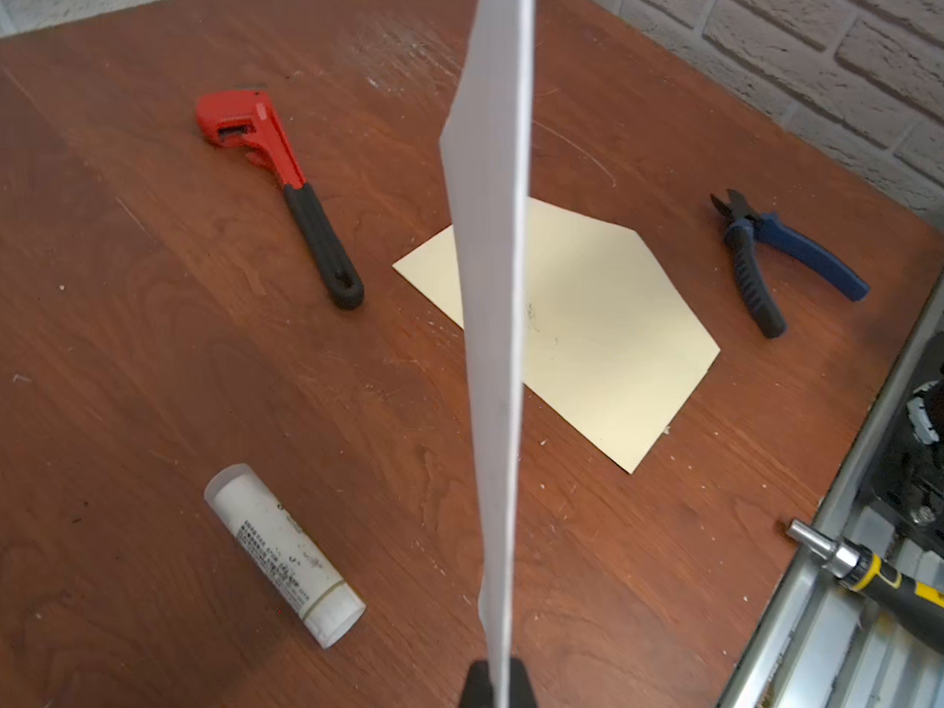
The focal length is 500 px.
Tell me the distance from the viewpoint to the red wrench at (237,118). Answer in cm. About 38.9 centimetres
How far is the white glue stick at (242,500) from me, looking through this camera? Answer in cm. About 25.1 centimetres
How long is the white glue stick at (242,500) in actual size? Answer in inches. About 4.0 inches
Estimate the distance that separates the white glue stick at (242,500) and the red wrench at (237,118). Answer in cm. About 29.7 centimetres
